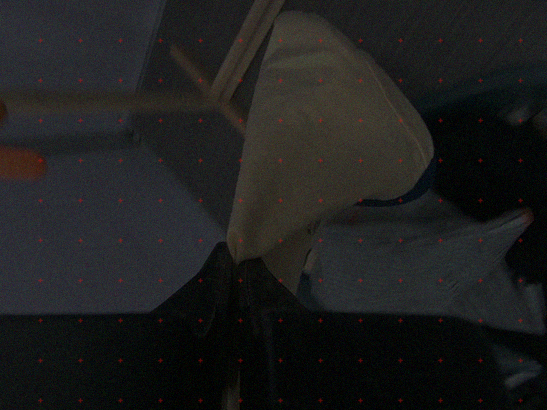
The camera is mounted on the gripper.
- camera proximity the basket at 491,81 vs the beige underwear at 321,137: the beige underwear
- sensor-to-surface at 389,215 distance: 35.6 cm
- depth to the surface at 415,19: 40.1 cm
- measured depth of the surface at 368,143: 15.4 cm
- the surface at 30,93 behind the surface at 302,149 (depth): 20.6 cm
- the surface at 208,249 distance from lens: 68.2 cm
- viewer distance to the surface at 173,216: 70.1 cm
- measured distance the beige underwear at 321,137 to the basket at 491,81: 23.4 cm
